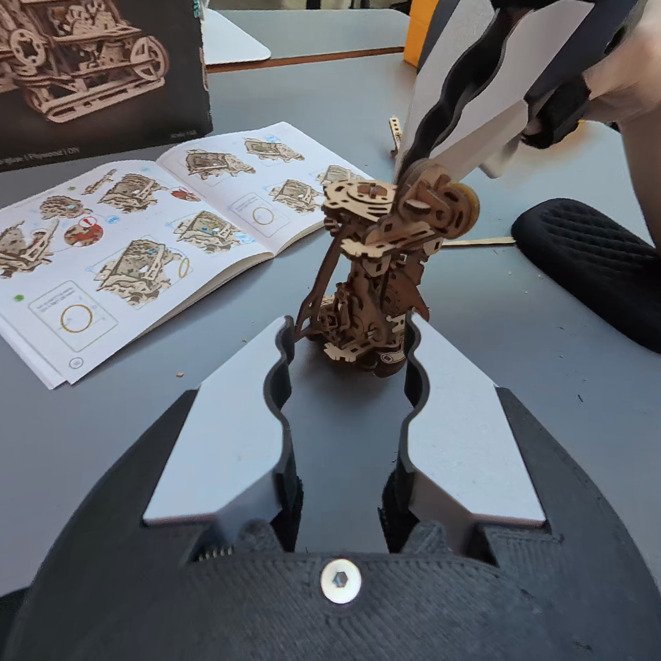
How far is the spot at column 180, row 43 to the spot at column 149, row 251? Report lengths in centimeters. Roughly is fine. 17 cm
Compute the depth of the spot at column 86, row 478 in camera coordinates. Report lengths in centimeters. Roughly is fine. 16 cm
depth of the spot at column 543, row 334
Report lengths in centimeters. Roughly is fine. 25 cm
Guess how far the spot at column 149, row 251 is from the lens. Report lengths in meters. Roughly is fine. 0.23 m
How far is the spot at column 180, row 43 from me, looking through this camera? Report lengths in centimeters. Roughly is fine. 27 cm
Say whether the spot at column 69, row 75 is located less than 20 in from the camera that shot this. Yes
